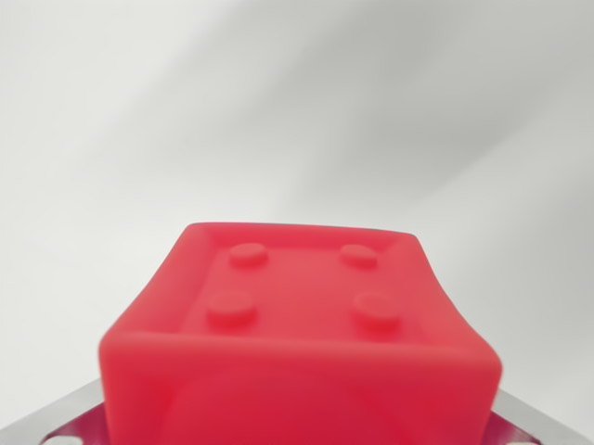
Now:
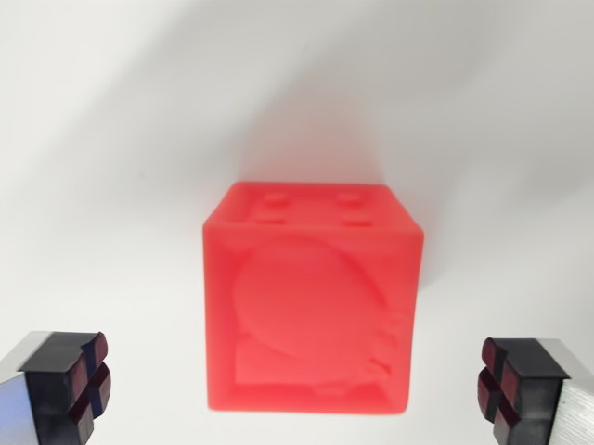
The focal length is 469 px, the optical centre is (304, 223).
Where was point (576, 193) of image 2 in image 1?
[498, 156]
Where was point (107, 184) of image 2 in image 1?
[162, 149]
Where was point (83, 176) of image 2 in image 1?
[145, 143]
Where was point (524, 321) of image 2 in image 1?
[464, 252]
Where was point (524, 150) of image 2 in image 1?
[460, 125]
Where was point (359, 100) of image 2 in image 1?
[342, 89]
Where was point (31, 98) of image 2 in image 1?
[110, 86]
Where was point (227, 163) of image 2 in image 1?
[248, 134]
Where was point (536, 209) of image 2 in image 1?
[470, 168]
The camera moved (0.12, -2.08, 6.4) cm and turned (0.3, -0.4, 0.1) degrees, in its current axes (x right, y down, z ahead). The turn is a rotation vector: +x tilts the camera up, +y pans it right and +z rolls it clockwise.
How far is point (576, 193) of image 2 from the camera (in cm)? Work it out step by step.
Match in image 1: (498, 156)
Lens distortion: small
Without the rotation = (498, 156) rotated by (-0.3, 0.4, -0.1) degrees = (502, 158)
Disparity in x = 502 - 576 = -74 px
Pixels from centre = 502 - 304 = 198 px
Depth = (focal length * move right - pixels from centre * move ahead) / disparity = (469 * 0.12 - 198 * 6.4) / (-74) = (56.28 - 1267.2) / (-74) = -1210.92 / (-74) = 16.4 cm
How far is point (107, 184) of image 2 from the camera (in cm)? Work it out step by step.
Match in image 1: (162, 149)
Lens distortion: small
Without the rotation = (162, 149) rotated by (-0.3, 0.4, -0.1) degrees = (166, 152)
Disparity in x = 166 - 107 = 59 px
Pixels from centre = 166 - 304 = -138 px
Depth = (focal length * move right - pixels from centre * move ahead) / disparity = (469 * 0.12 - (-138) * 6.4) / 59 = (56.28 - (-883.2)) / 59 = 939.48 / 59 = 15.9 cm
